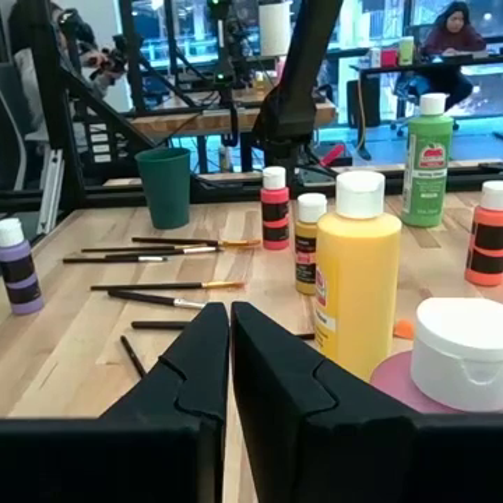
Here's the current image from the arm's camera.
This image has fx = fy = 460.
> Along the viewing direction, how far away is the orange paint bottle @ x=495, y=211, in metres? Digits only.
0.42
> Distance, please: fingertips to the purple bottle @ x=14, y=249. I need it in metres. Digits only.
0.40
> Estimate the camera's range to the tall yellow bottle @ x=358, y=231. I need it in metres. Digits only.
0.26
> Left of the end effector or right of it, where's the tall yellow bottle @ x=358, y=231?
right
